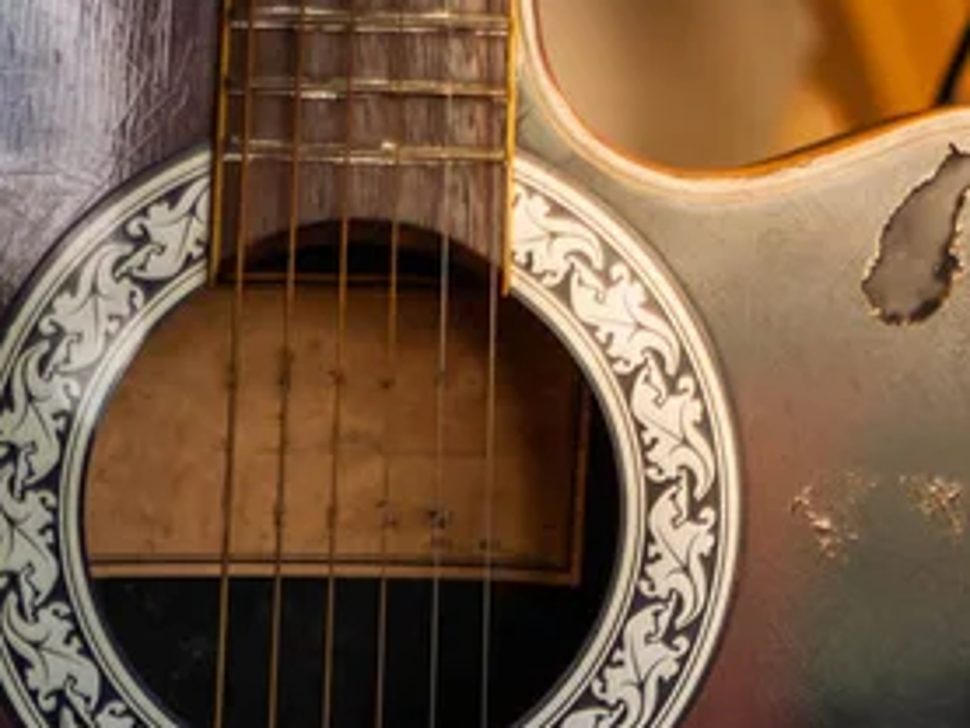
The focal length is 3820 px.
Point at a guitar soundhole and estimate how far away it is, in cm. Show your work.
Location: (400, 495)
Endpoints: (113, 635), (590, 390)
Size in the image = sqrt((590 - 113)**2 + (635 - 390)**2) = 536 px
Physical size ~ 11.1 cm
Distance from the camera = focal length * physical size / size in the image = 3820 * 11.1 / 536 = 79.1 cm
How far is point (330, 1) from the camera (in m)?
0.721
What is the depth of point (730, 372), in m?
0.727
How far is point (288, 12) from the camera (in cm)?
71.8
